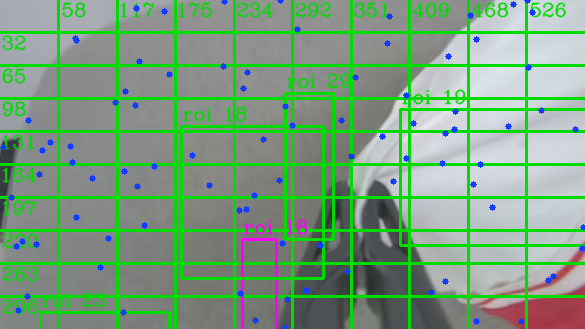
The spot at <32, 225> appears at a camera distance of 34.3 centimetres.
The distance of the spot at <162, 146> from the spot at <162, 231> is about 6.8 centimetres.
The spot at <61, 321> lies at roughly 29.9 centimetres from the camera.
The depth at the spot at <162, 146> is 33.3 centimetres.
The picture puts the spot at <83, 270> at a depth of 30.9 centimetres.
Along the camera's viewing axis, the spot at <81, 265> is 31.1 centimetres out.
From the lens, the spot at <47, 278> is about 31.7 centimetres away.
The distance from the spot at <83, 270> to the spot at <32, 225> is 6.8 centimetres.
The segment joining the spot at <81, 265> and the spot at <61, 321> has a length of 3.6 centimetres.
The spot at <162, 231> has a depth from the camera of 30.1 centimetres.
